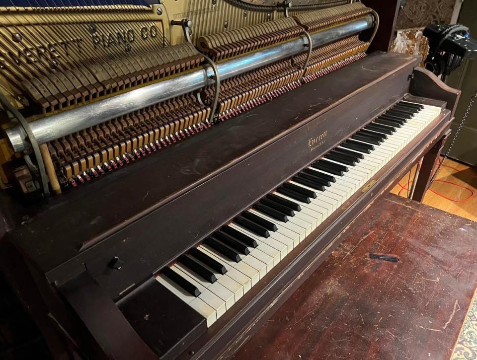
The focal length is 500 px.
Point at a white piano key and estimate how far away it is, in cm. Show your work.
Pixel: (204, 311)
Opposite edges: (193, 300), (215, 321)
Size in the image = √((215 − 193)² + (321 − 300)²) = 30 px
True size ≈ 6.1 cm
Depth = focal length × true size / size in the image = 500 × 6.1 / 30 = 101.7 cm
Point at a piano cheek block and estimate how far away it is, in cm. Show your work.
Pixel: (162, 319)
Opposite edges: (129, 294), (192, 341)
Size in the image = √((192 − 129)² + (341 − 294)²) = 79 px
True size ≈ 15.2 cm
Depth = focal length × true size / size in the image = 500 × 15.2 / 79 = 96.2 cm
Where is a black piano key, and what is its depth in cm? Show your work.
Pixel: (197, 268)
Opposite edges: (179, 256), (216, 280)
Size in the image = √((216 − 179)² + (280 − 256)²) = 44 px
True size ≈ 9.4 cm
Depth = focal length × true size / size in the image = 500 × 9.4 / 44 = 106.8 cm
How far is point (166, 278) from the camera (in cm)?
104.9
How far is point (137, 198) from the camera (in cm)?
101.6
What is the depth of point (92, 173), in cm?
106.9
